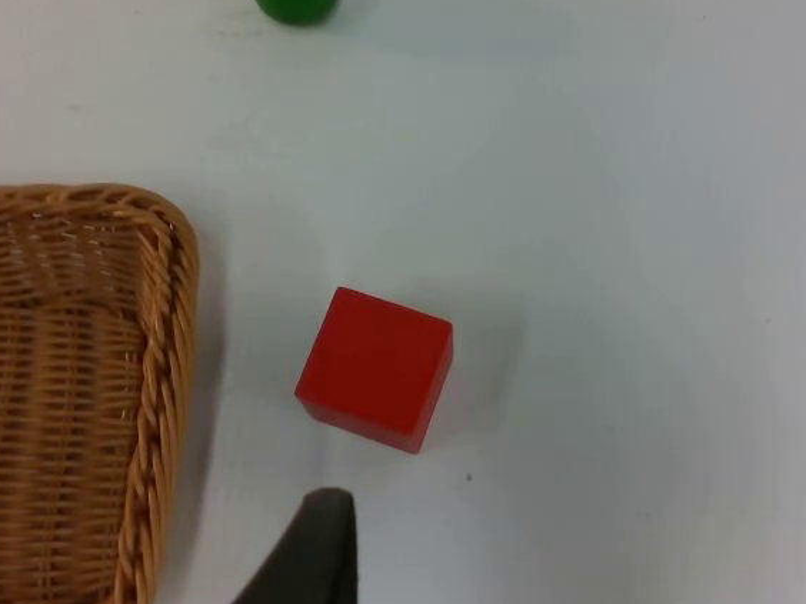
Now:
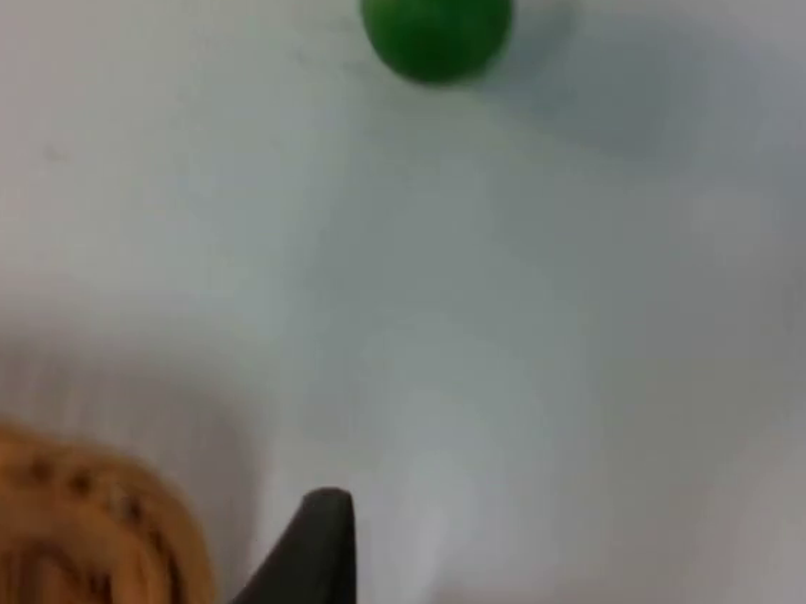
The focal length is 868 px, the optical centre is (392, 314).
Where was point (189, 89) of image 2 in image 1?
[157, 59]
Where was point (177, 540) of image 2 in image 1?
[172, 217]
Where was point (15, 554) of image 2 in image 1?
[75, 308]
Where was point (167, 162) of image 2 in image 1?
[148, 98]
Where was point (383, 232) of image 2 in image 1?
[284, 113]
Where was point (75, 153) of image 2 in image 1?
[92, 103]
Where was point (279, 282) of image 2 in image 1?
[224, 150]
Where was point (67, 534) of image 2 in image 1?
[109, 246]
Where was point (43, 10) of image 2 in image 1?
[66, 34]
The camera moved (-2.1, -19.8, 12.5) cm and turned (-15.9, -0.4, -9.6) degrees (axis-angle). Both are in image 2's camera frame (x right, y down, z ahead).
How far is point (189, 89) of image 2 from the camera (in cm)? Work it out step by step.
In image 1: (157, 59)
Lens distortion: small
Corrected for the turn = (157, 59) rotated by (15.9, 0.4, 9.6) degrees = (205, -275)
Shift in y = -275 - 89 = -364 px
Pixels from centre = -275 - 314 = -589 px
Depth = (focal length · move down - pixels from centre · move ahead) / shift = (868 · (-19.8) - (-589) · 12.5) / (-364) = (-17186.4 - (-7362.5)) / (-364) = -9823.9 / (-364) = 27.0 cm
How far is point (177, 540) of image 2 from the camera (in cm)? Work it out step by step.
In image 1: (172, 217)
Lens distortion: small
Corrected for the turn = (172, 217) rotated by (15.9, 0.4, 9.6) degrees = (203, -79)
Shift in y = -79 - 540 = -619 px
Pixels from centre = -79 - 314 = -393 px
Depth = (focal length · move down - pixels from centre · move ahead) / shift = (868 · (-19.8) - (-393) · 12.5) / (-619) = (-17186.4 - (-4912.5)) / (-619) = -12273.9 / (-619) = 19.8 cm
